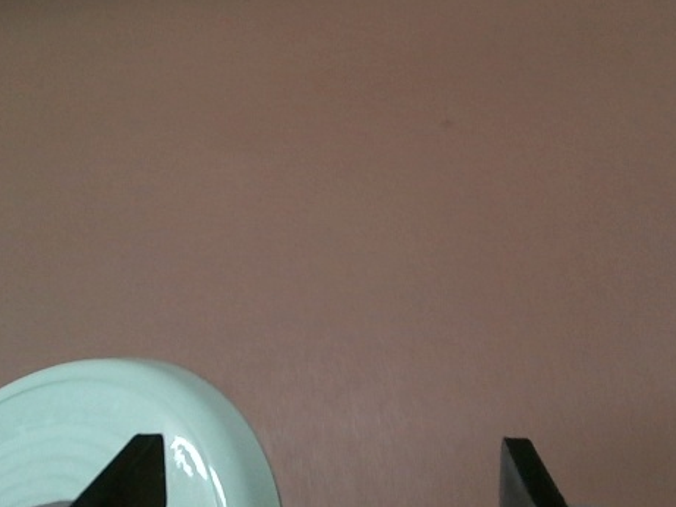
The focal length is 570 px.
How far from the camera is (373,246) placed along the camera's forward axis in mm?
276

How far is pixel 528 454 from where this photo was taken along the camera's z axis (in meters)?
0.136

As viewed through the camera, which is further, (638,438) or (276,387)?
(276,387)

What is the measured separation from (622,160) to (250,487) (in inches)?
8.72

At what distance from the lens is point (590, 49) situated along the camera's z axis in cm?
30.4

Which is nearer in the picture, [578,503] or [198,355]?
[578,503]

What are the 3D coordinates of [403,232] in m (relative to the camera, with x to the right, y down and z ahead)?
(0.032, -0.011, 0.275)

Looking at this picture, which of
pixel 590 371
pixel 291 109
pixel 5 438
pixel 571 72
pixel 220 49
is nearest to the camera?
pixel 590 371

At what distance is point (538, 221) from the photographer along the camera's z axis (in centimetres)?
26.2

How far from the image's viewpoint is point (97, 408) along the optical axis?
0.244 meters

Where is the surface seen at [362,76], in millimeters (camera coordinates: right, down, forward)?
(15, -105, 332)

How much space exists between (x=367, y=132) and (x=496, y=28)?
0.342 ft

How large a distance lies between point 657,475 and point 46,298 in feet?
0.961

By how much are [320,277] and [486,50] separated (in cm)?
16.7

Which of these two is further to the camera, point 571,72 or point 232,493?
point 571,72

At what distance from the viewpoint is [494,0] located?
0.340 metres

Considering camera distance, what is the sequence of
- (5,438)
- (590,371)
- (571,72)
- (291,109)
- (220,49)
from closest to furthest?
(590,371) < (5,438) < (571,72) < (291,109) < (220,49)

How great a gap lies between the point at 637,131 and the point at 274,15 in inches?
9.43

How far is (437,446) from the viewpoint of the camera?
8.84 inches

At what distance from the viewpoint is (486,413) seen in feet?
0.742

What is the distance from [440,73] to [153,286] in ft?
0.641

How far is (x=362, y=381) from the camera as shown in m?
0.244

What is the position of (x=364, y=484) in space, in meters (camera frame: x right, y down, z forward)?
(0.011, 0.090, 0.224)
